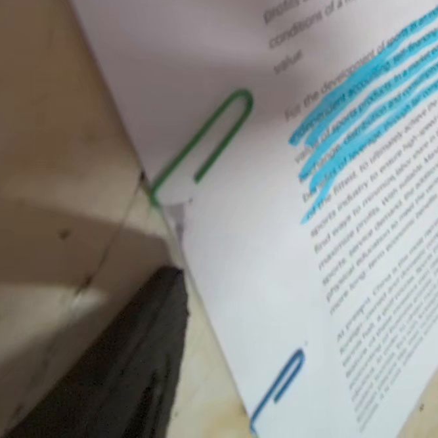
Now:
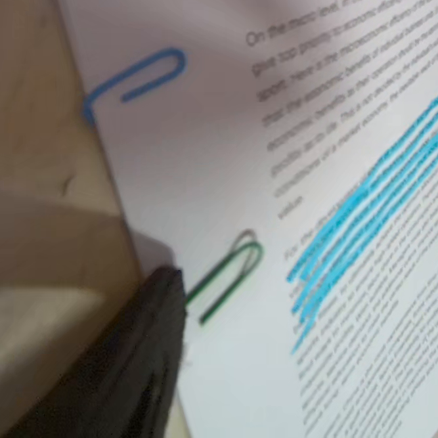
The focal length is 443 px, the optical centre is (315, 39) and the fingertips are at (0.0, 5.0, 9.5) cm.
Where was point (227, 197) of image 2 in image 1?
[211, 38]
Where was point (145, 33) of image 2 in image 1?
out of view
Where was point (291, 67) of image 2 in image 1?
out of view
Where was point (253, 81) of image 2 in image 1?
out of view
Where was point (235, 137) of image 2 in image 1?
out of view
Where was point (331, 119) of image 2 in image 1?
out of view
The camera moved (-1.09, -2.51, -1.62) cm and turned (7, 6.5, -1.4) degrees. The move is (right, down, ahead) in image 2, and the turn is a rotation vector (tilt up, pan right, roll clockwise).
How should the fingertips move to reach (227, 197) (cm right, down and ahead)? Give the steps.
Match in image 1: (211, 38)
Lens distortion: small, but non-square pixels can throw off triangulation
Estimated depth ≈ 10.9 cm
Right of the camera ≈ -2.2 cm
Down from the camera ≈ 3.6 cm
Offset = (right, down, depth) - fingertips = (-2.2, 3.6, 10.9) - (0.0, 5.0, 9.5) = (-2.2, -1.4, 1.4) cm
Is that point where the fingertips would close? no
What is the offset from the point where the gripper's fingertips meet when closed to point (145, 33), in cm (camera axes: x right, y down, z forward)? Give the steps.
Match in image 1: out of view, so can't triangulate
Estimated depth ≈ 8.7 cm
Right of the camera = (x - centre x) · depth / focal length = (145 - 315) · 8.7 / 443 = -3.3 cm
Down from the camera = (y - centre y) · depth / focal length = (33 - 39) · 8.7 / 443 = -0.1 cm
Offset = (right, down, depth) - fingertips = (-3.3, -0.1, 8.7) - (0.0, 5.0, 9.5) = (-3.3, -5.1, -0.8) cm
Is that point where the fingertips would close? no
